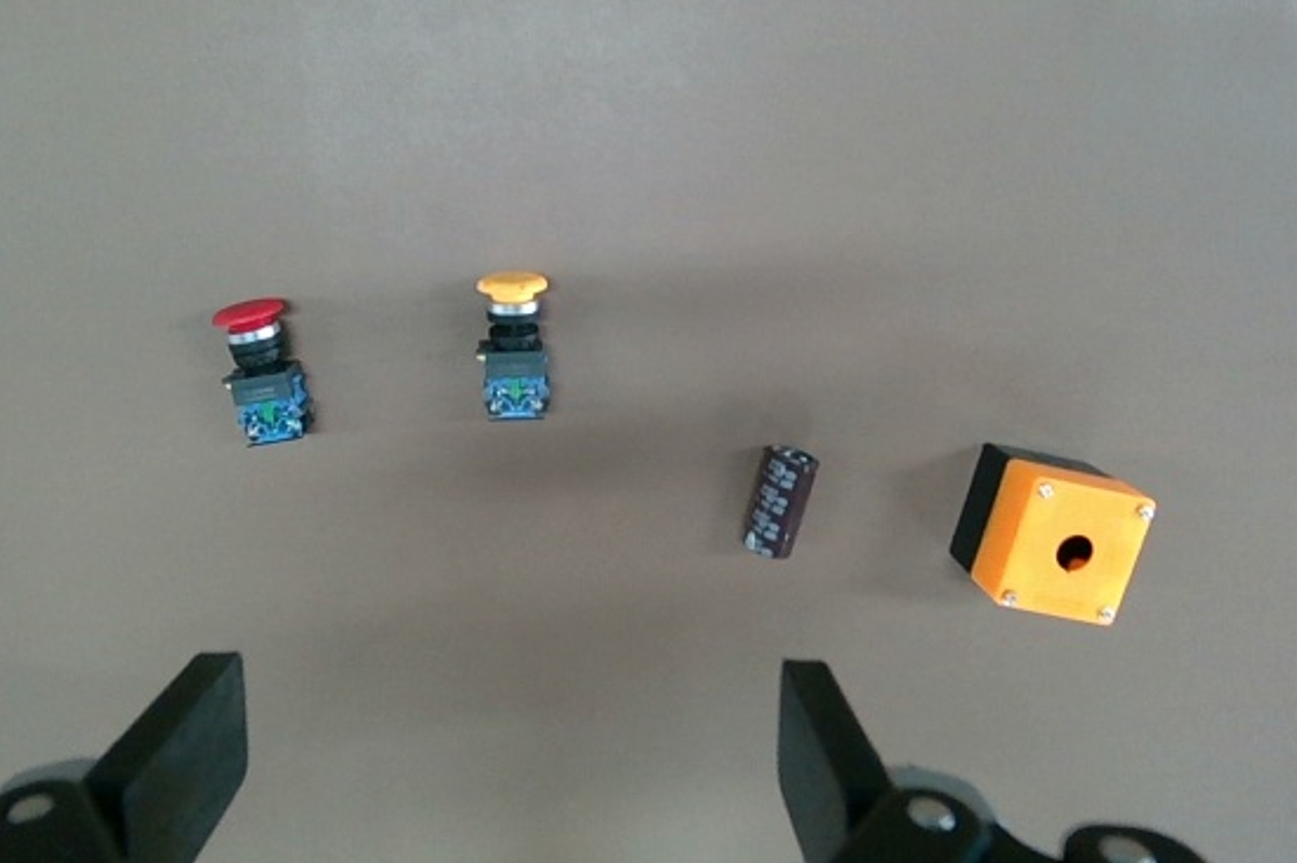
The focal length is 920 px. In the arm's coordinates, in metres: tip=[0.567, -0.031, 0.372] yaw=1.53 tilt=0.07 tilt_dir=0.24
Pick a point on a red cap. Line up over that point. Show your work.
Red cap: pixel (258, 312)
Going straight down, the gripper lands at: (543, 342)
Error right in the image: about -0.157 m
Error up in the image: about 0.021 m
Image right, in the arm's axes = (cos(yaw), sin(yaw)) = (cos(1.53), sin(1.53)) = (0.041, 0.999)
Image up, in the arm's axes = (-sin(yaw), cos(yaw)) = (-0.999, 0.041)
Move = error right * image right + error up * image up = -0.157 * (0.041, 0.999) + 0.021 * (-0.999, 0.041) = (-0.027, -0.156) m
Goal = tip + move = (0.567, -0.031) + (-0.027, -0.156) = (0.540, -0.187) m
Length of the move = sqrt((-0.027)^2 + (-0.156)^2) = 0.158 m
Lined up to begin with (within 0.02 m)? 0.158 >= 0.02, so no
